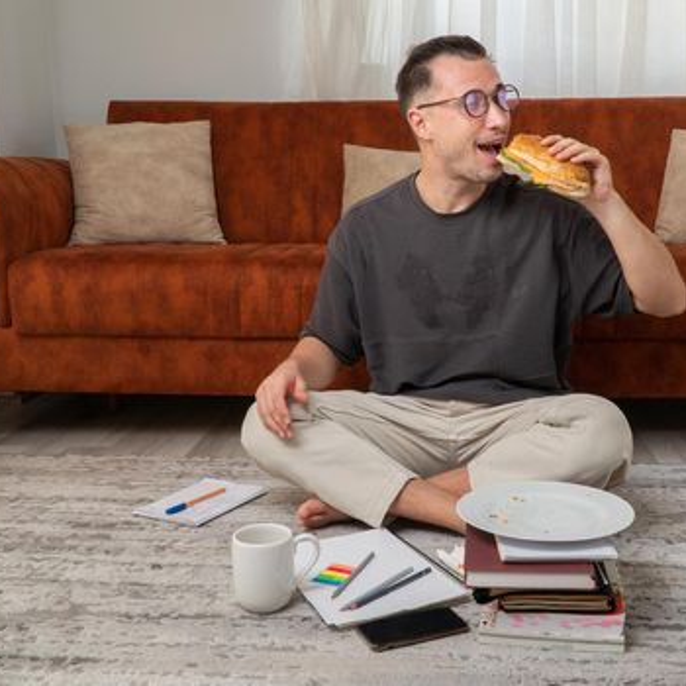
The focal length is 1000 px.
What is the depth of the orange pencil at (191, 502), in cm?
202.1
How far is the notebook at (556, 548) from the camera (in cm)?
136.9
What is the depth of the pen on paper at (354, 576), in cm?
158.3
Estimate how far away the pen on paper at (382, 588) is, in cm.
153.9
